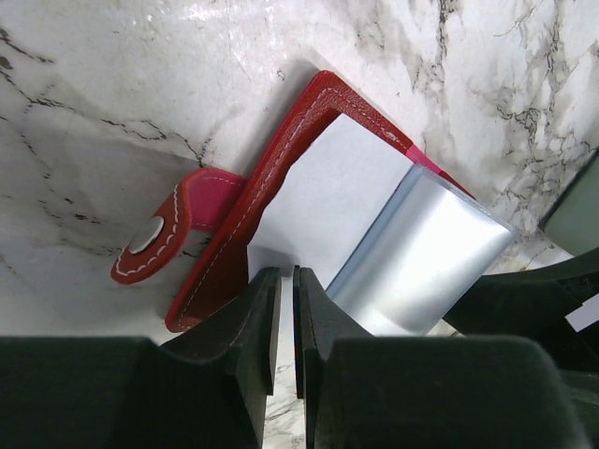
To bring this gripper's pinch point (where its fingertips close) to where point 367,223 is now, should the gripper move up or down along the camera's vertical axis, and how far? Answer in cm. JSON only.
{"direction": "up", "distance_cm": 2.1}

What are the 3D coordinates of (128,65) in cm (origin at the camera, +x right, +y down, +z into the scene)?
(-4.0, -3.7, 8.3)

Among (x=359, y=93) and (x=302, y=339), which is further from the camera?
(x=359, y=93)

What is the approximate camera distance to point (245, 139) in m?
0.112

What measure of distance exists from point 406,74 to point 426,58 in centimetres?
1.0

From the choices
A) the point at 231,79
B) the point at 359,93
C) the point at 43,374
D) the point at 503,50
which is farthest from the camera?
the point at 503,50

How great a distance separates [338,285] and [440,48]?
0.354ft

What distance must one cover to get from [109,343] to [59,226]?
0.253ft

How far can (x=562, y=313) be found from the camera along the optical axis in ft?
0.702

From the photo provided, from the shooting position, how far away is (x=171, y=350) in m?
0.070

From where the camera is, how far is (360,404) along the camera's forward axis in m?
0.030

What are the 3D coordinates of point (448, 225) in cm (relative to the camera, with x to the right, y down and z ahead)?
(6.4, -0.1, 16.0)

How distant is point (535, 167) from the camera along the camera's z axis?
0.257 metres

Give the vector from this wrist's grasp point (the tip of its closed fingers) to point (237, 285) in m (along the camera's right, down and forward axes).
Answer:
(-0.018, 0.003, -0.010)

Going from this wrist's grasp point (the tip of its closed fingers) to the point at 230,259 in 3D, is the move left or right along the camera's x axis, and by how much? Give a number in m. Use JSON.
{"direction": "left", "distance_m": 0.019}

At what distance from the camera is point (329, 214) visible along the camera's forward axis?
14.5 centimetres

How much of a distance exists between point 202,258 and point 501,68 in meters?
0.156

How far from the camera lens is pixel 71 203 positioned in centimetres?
9.3

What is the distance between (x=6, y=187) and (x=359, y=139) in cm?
10.4

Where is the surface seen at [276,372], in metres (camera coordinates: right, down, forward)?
(-0.015, 0.081, 0.206)

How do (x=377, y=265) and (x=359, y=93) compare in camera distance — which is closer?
(x=359, y=93)

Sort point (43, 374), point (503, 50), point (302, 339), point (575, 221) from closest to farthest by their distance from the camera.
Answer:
point (43, 374)
point (302, 339)
point (503, 50)
point (575, 221)

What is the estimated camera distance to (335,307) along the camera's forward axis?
0.099m

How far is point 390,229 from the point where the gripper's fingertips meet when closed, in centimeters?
5.1

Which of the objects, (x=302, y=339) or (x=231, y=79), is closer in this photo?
(x=302, y=339)

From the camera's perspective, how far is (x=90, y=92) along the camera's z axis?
3.22 inches
